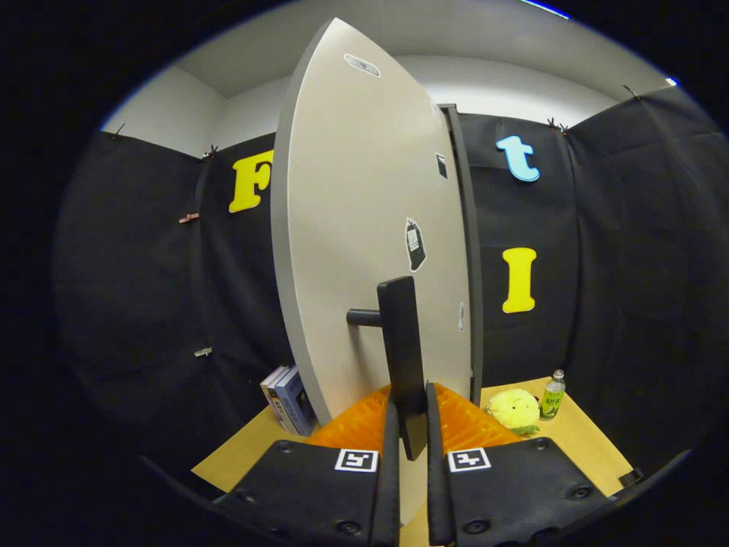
the yellow plush toy @ (x=513, y=410) distance from viewpoint:
47.8 centimetres
extra camera distance point (x=483, y=208) compared to the small green bottle @ (x=552, y=395):
45.0 centimetres
distance from camera to point (x=260, y=203):
89.7 centimetres
camera-to-point (x=475, y=134) distance:
86.5 centimetres
depth of point (x=241, y=312):
93.0 centimetres
farther one between point (x=591, y=274) and point (x=340, y=421):
point (x=591, y=274)
depth reading for point (x=454, y=413):
9.2 centimetres
